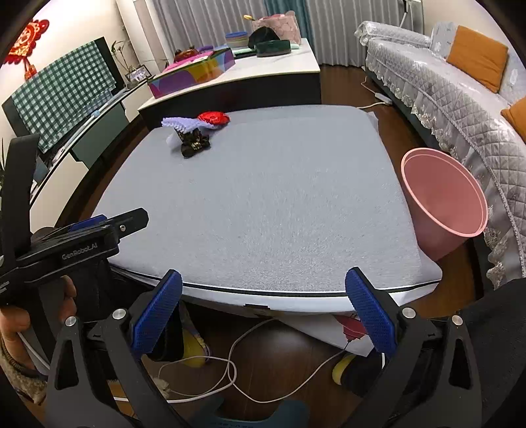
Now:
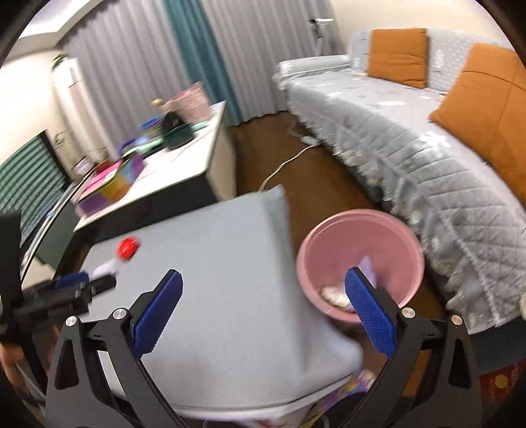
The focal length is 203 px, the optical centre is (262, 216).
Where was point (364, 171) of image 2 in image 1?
[437, 134]
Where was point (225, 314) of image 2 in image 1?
[342, 188]
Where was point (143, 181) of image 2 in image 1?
[235, 72]
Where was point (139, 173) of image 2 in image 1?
[230, 66]
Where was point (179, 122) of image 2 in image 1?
[271, 38]
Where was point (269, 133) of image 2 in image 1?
[341, 81]
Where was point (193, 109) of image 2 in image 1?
[285, 32]
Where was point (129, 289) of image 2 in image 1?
[208, 159]
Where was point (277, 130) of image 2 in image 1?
[350, 81]
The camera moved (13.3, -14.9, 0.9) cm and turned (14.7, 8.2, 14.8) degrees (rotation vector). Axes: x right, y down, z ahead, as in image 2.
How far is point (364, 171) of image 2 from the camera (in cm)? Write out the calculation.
Same point in image 1: (437, 134)
Lens distortion: too large to triangulate
Depth by eye: about 68.3 cm
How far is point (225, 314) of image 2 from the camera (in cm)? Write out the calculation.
Same point in image 1: (342, 188)
Lens distortion: too large to triangulate
Depth by eye: about 29.6 cm
